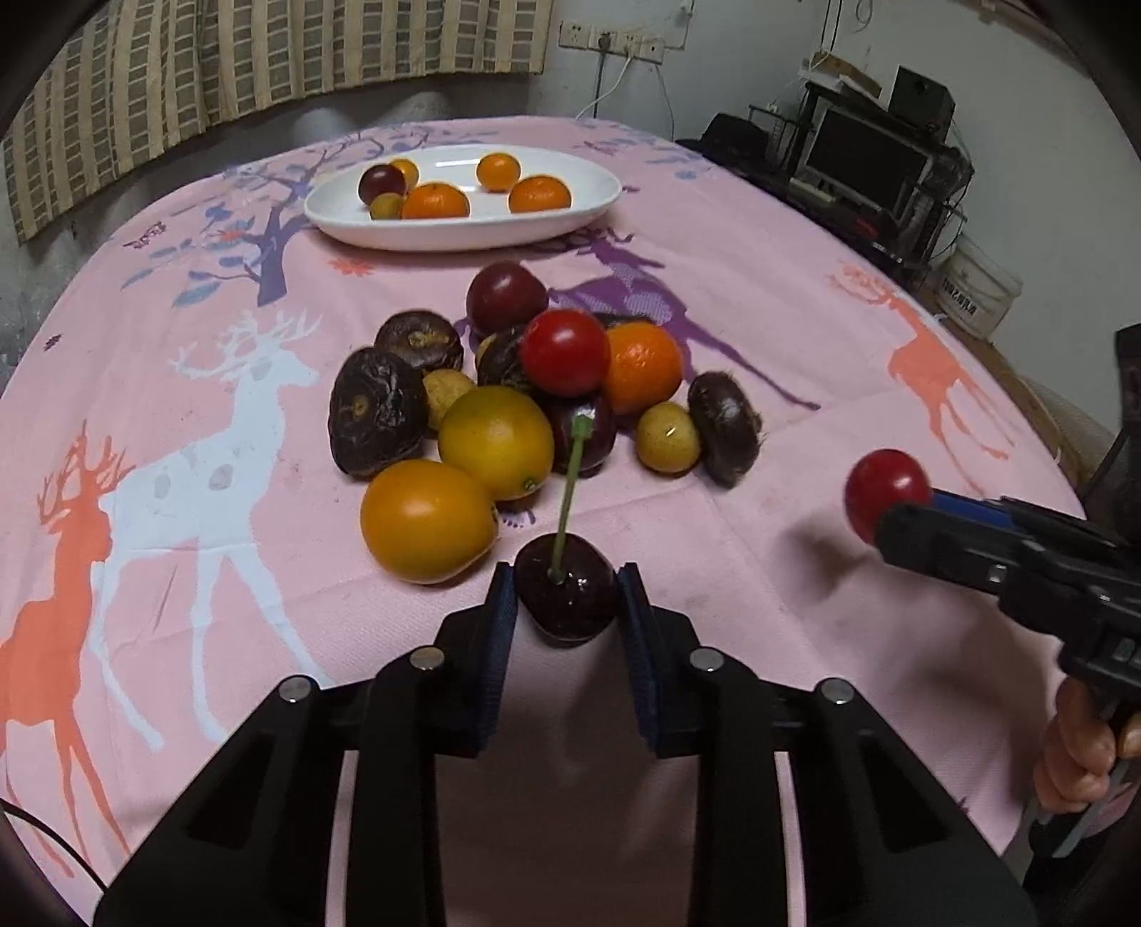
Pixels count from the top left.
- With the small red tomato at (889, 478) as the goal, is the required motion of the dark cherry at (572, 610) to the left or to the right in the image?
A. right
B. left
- A. right
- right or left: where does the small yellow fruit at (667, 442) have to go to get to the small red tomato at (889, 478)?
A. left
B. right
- B. right
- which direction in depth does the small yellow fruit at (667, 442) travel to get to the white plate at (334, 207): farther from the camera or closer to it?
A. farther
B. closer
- A. farther
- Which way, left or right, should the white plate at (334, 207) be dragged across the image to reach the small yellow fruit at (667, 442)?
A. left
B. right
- B. right
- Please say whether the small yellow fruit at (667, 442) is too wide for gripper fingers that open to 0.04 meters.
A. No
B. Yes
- A. No
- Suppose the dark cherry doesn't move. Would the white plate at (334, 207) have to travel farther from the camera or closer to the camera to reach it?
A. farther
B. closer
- B. closer
